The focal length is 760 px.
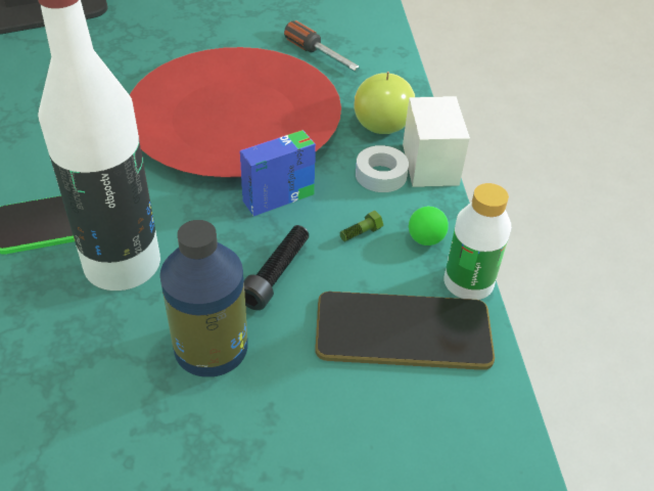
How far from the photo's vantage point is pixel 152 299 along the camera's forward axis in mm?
720

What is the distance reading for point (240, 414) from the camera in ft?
2.089

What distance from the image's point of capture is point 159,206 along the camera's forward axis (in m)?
0.809

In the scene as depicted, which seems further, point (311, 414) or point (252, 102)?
point (252, 102)

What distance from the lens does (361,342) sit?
2.243 feet

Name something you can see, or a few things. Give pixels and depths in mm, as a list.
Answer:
- block (435, 141): 799 mm
- ball (428, 225): 753 mm
- screwdriver (313, 43): 1010 mm
- bottle (204, 302): 589 mm

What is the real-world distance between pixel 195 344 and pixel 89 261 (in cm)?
15.2

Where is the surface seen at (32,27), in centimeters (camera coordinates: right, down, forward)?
(-41.1, -30.4, 104.3)

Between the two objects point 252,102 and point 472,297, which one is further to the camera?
point 252,102

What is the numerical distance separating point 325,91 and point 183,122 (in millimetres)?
178

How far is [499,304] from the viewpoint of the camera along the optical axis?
2.398 feet

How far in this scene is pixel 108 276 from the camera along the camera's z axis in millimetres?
711

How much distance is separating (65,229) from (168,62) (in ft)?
0.982

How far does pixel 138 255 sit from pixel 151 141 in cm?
20.2

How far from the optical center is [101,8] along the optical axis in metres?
1.072

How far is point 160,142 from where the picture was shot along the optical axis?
0.864 meters

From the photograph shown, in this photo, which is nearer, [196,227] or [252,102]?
[196,227]

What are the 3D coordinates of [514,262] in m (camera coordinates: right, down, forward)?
(0.475, 0.043, 1.939)
